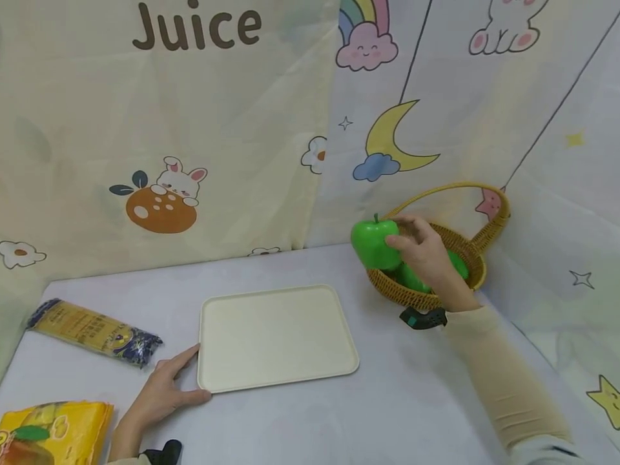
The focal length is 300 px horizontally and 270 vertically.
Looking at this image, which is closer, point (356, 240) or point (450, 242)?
point (356, 240)

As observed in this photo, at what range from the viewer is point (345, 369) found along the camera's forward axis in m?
0.572

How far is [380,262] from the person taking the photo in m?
0.480

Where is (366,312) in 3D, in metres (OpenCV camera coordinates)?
(0.121, 0.193, 0.667)

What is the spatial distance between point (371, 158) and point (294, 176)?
0.167 m

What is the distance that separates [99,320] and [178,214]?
0.288 metres

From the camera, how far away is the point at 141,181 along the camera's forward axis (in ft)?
1.684

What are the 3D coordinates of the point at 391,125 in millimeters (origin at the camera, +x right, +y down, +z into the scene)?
(154, -227, 590)

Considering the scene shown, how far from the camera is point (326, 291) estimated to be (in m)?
0.696

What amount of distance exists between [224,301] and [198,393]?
21.2cm

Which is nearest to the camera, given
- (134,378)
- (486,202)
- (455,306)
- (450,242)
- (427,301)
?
(455,306)

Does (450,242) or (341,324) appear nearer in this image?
(341,324)

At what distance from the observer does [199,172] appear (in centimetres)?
50.8

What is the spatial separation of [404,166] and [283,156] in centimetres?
27.9

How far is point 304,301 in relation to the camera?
2.222ft

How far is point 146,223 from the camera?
22.98 inches

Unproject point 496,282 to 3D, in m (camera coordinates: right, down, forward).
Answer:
(0.394, 0.118, 0.683)

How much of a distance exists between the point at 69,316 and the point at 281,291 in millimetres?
445

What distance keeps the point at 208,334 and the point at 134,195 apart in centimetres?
33.4

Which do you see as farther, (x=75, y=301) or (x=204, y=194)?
(x=75, y=301)

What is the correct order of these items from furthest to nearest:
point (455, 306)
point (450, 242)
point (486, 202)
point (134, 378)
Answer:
point (450, 242) → point (486, 202) → point (134, 378) → point (455, 306)

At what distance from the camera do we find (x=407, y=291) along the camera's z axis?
64.5cm

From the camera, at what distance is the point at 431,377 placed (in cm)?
59.1
